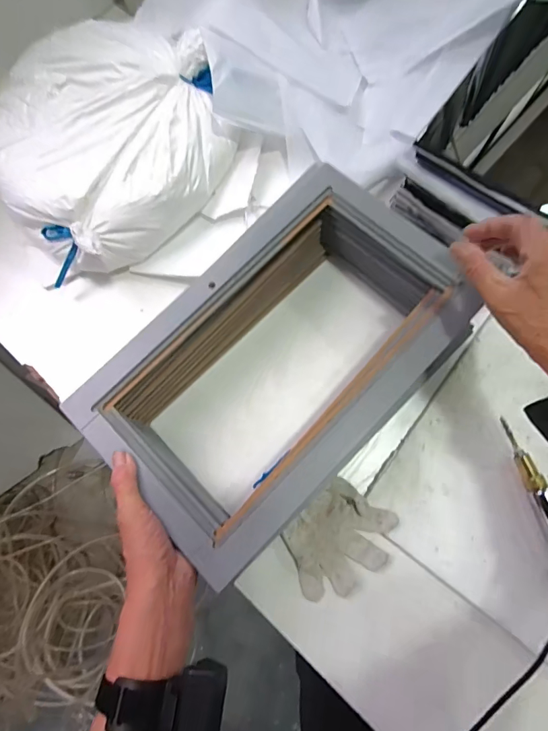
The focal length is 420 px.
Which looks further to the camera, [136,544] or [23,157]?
[23,157]

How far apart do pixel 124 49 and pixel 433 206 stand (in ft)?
1.63

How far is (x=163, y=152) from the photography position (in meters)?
0.56

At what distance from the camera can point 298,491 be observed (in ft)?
1.37

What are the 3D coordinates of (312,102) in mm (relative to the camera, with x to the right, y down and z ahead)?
(57, -386, 619)

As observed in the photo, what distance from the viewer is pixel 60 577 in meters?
1.16

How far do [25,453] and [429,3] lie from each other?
143.7 cm

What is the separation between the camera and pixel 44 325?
61.9 centimetres

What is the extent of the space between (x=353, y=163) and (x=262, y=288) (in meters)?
0.25

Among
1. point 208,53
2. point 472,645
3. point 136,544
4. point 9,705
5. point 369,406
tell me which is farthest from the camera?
point 9,705

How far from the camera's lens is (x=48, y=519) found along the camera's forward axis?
1247 millimetres

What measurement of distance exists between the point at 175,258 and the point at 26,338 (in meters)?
0.24

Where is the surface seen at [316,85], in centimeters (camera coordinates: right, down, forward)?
(6.2, -41.2, 62.1)

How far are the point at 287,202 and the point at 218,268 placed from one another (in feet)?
0.40

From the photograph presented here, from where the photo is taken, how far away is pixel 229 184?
61.2 cm

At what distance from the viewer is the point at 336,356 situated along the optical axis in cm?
58.5

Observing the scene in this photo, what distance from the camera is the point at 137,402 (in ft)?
1.69

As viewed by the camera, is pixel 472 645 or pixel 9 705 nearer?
pixel 472 645

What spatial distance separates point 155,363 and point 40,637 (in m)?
1.03

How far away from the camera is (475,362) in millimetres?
554

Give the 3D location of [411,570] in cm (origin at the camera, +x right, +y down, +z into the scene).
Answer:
(16.3, 24.4, 50.1)

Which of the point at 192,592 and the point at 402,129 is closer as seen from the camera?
the point at 192,592

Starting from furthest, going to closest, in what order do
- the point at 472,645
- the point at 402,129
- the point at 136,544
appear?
the point at 402,129, the point at 472,645, the point at 136,544
